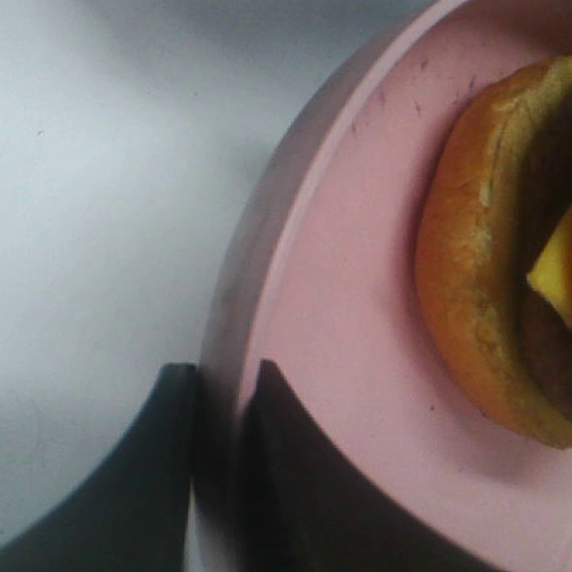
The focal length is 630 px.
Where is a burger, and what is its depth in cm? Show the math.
Location: (500, 307)
Endpoints: (517, 71), (517, 432)
Span in the image = 432 - 71 = 361 px
Actual span ≈ 9.1 cm
Distance from the camera = focal length * actual span / span in the image = 630 * 9.1 / 361 = 15.9 cm
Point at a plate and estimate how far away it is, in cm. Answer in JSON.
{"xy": [341, 294], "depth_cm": 15.1}
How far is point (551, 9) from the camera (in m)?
0.158
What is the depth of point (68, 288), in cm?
24.2
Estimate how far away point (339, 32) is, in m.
0.307
